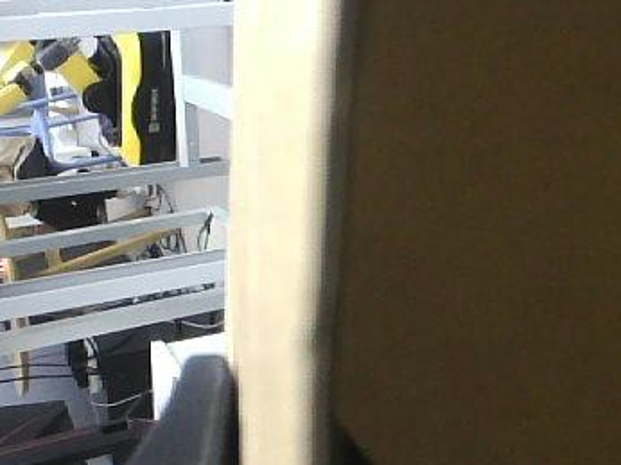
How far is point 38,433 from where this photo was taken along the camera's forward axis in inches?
63.88

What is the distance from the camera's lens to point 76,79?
9.058 feet

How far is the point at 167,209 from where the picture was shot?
306.4 centimetres

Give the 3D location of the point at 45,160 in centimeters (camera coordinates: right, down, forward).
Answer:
(-90.5, -24.5, 296.9)

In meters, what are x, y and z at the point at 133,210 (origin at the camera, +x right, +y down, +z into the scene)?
(-0.617, -0.075, 3.061)

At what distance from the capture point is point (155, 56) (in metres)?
2.81

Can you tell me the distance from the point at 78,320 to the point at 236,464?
5.726ft

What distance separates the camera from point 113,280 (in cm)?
174.0

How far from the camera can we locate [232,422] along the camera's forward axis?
0.324ft

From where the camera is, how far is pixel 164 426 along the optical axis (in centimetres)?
9.5

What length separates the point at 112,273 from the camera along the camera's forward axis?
176.2 cm

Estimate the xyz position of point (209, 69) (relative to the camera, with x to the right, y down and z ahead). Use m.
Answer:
(-0.306, -0.495, 2.645)

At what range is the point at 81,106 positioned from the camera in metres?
2.98
